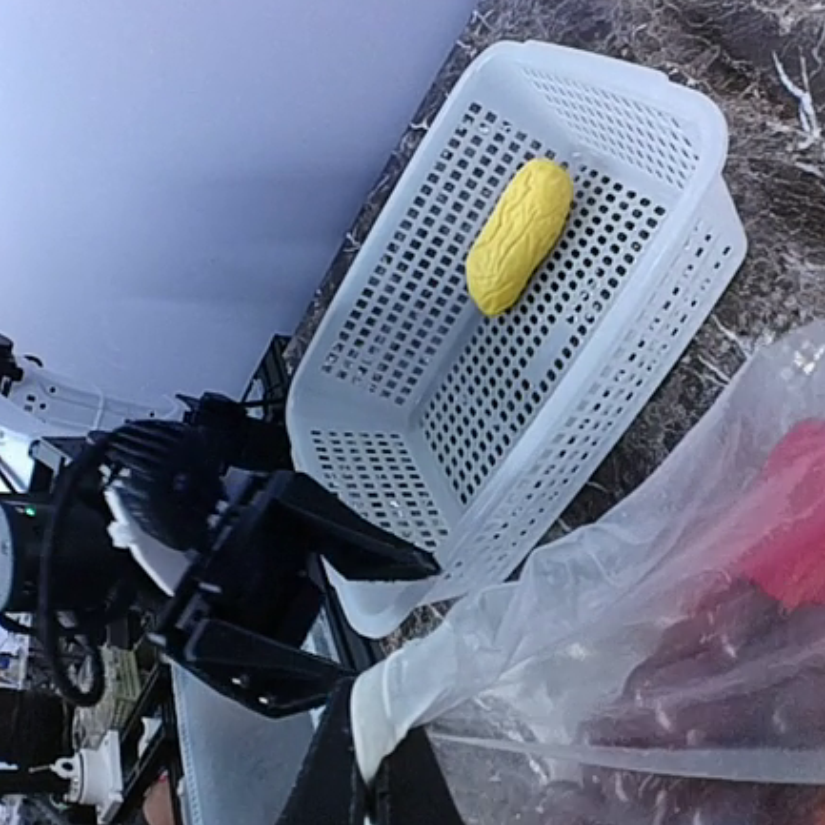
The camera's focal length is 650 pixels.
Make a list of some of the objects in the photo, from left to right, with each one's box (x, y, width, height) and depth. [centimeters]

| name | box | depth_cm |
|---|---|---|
| white plastic basket | [288, 42, 457, 594] | 50.1 |
| yellow toy fruit | [465, 158, 108, 158] | 43.3 |

